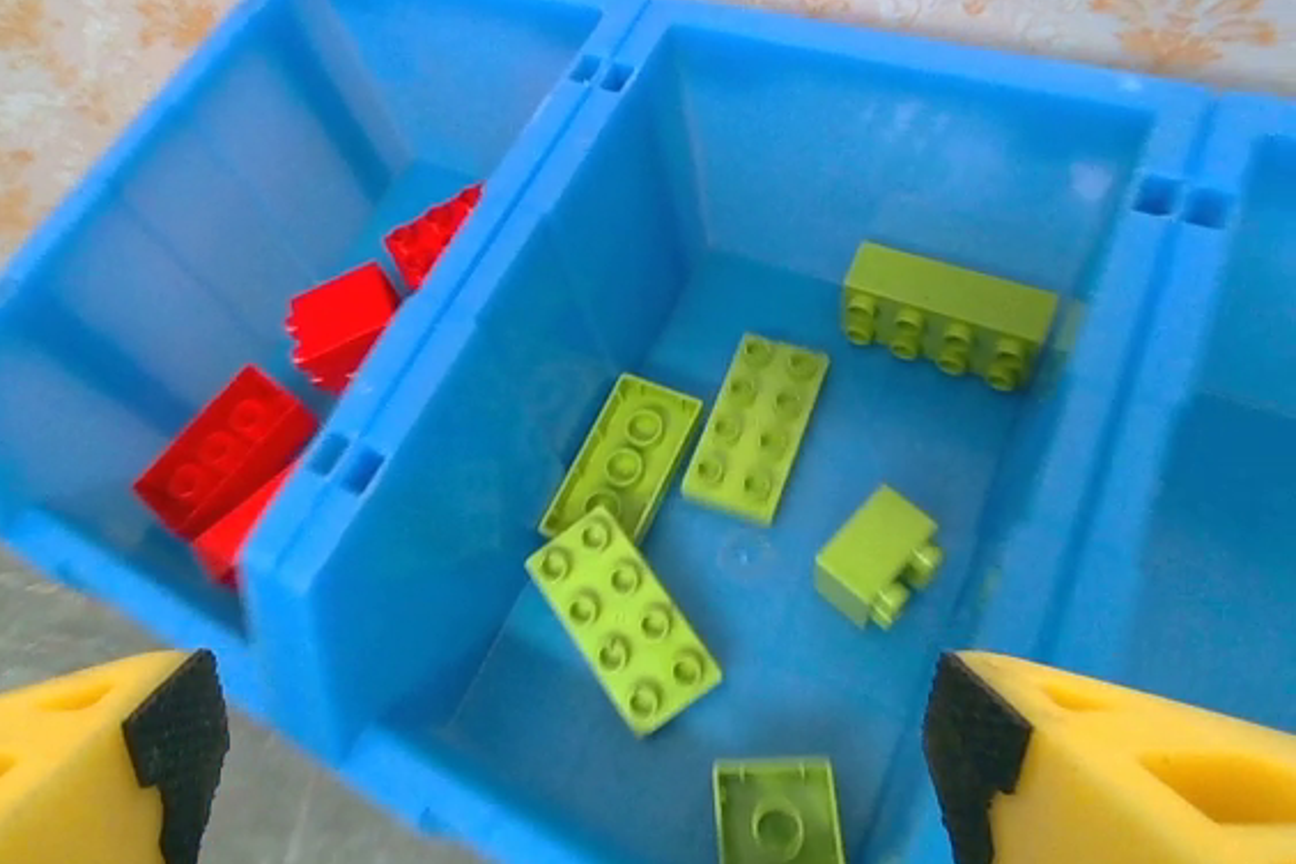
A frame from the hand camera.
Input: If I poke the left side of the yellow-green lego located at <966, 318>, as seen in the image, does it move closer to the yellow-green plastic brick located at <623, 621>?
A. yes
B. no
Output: B.
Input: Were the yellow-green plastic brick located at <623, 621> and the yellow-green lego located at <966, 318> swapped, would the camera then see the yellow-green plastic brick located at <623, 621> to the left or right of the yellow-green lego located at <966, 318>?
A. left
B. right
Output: B.
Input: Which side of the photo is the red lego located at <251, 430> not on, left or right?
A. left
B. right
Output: B.
